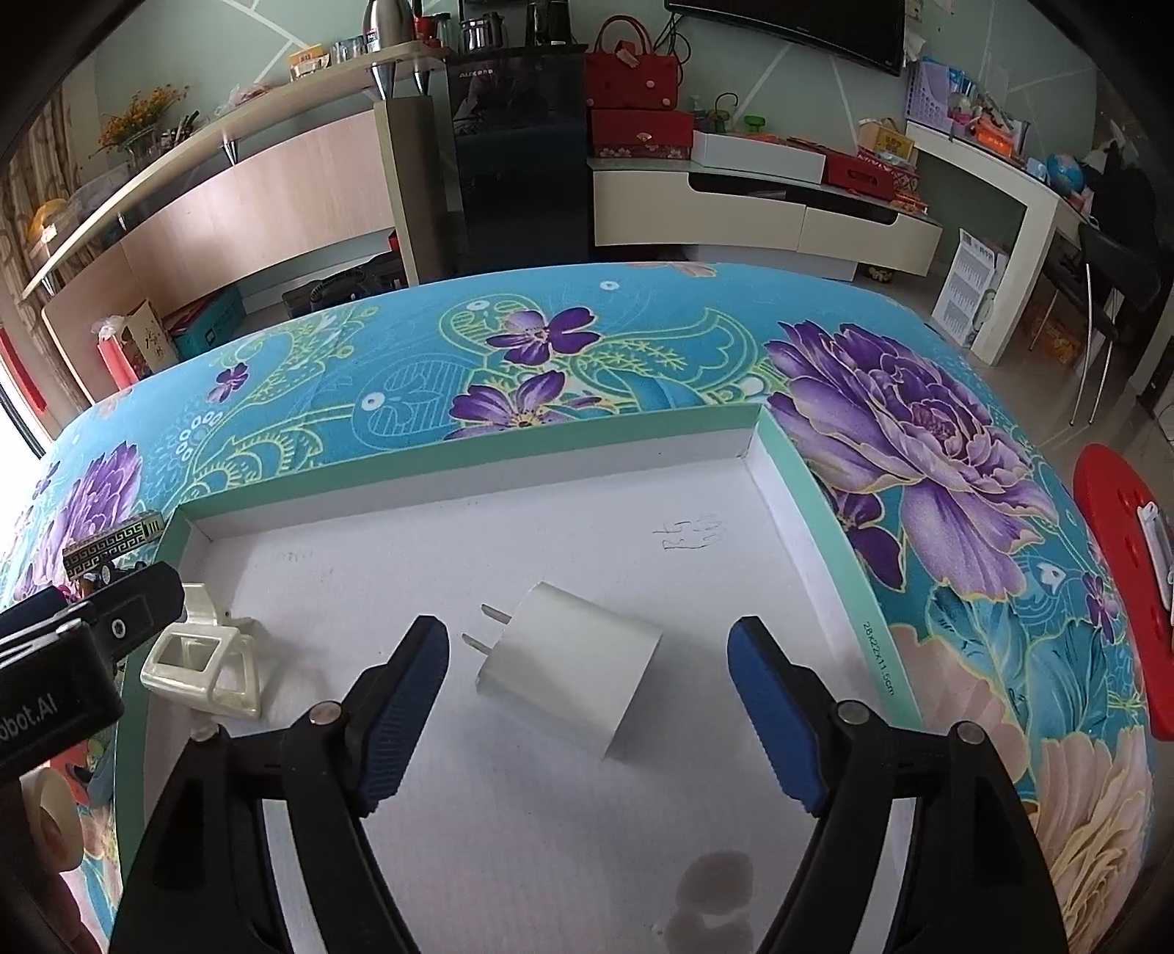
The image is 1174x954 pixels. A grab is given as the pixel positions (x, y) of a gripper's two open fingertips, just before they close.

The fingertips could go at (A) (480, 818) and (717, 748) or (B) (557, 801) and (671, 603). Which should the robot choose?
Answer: B

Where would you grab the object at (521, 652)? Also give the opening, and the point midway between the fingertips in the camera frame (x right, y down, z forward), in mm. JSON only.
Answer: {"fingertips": [[489, 635], [665, 718]], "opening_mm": 64, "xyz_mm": [-4, 55, 135]}

